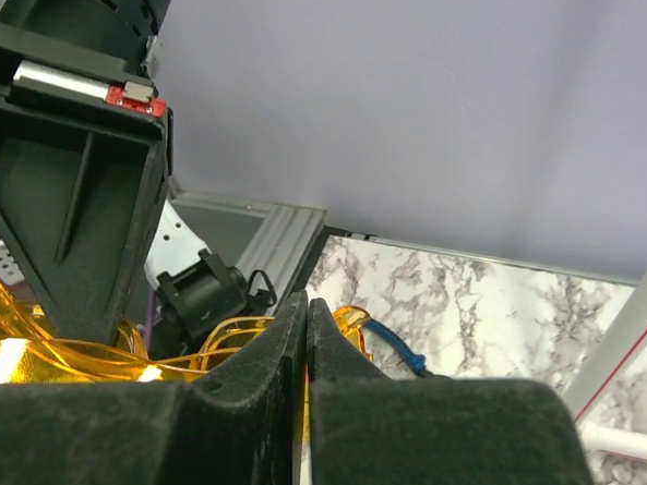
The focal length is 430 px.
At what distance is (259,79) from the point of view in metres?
0.588

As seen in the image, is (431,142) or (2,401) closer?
(2,401)

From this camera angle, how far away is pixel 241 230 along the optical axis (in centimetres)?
70.4

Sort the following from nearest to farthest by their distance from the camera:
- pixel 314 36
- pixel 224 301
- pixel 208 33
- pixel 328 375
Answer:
pixel 328 375 → pixel 224 301 → pixel 314 36 → pixel 208 33

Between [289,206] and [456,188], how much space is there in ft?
0.914

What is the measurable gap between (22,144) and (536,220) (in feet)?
1.982

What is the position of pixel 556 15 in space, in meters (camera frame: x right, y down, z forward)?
(0.238, -0.231, 0.434)

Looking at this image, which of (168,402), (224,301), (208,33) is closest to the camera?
(168,402)

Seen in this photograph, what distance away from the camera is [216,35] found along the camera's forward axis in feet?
1.847

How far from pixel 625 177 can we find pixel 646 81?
12.0cm

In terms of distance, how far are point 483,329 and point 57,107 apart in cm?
50.6

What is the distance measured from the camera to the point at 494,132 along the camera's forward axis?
0.535m

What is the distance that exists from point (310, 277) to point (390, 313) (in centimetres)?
12.8

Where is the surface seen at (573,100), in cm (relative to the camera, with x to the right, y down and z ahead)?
(28.4, -16.1, 48.3)

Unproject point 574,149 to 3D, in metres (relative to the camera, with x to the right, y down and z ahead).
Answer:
(0.306, -0.113, 0.519)

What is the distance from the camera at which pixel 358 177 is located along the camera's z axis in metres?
0.647

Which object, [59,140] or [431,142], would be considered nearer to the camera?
[59,140]

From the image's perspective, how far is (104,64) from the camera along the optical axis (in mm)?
153

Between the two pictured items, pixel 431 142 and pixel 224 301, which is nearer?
pixel 224 301

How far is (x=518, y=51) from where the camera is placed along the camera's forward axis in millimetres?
467

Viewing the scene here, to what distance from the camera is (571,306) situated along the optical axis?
0.545 metres

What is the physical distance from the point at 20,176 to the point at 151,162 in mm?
47

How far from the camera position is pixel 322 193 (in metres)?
0.691
